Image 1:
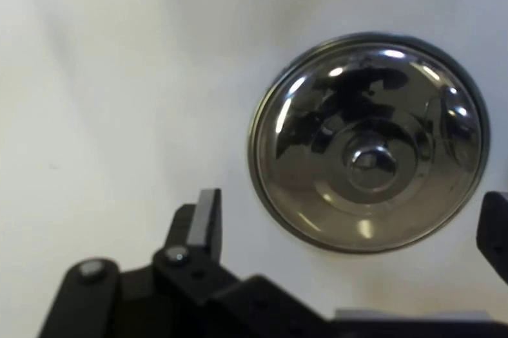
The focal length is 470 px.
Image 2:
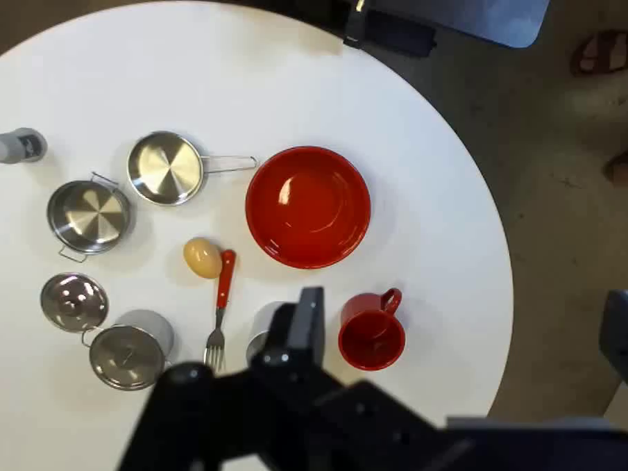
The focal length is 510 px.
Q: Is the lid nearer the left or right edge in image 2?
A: left
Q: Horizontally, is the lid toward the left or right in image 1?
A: right
